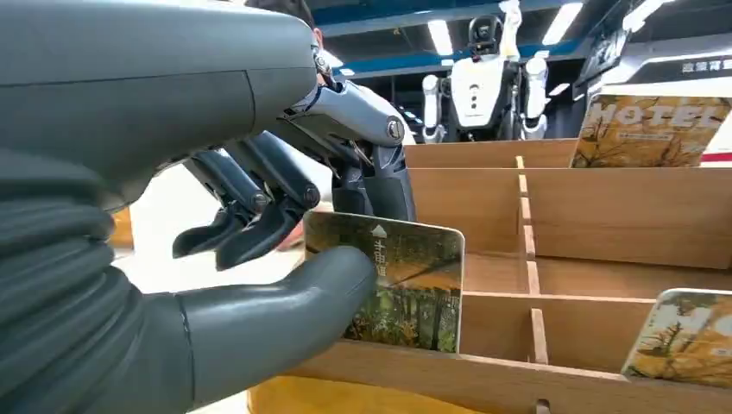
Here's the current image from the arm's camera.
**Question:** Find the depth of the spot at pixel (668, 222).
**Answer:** Looks like 18.4 centimeters.

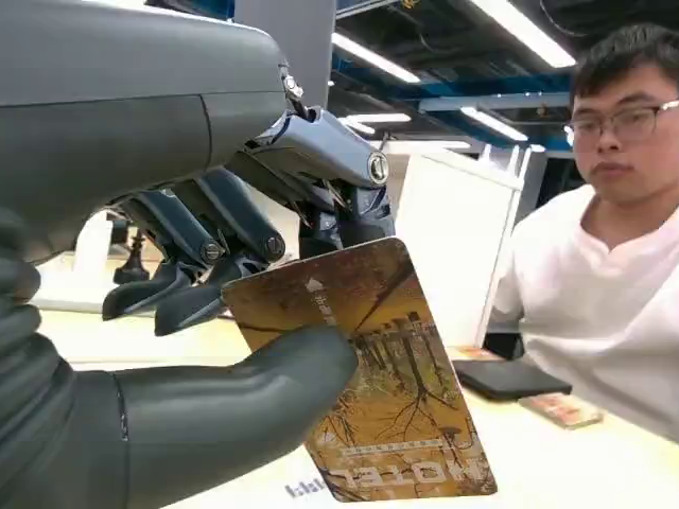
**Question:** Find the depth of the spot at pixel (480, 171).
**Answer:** Looks like 57.7 centimeters.

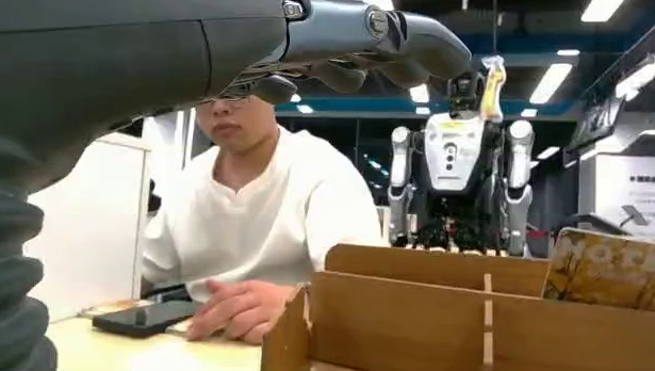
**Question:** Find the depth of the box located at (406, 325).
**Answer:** Looks like 23.7 centimeters.

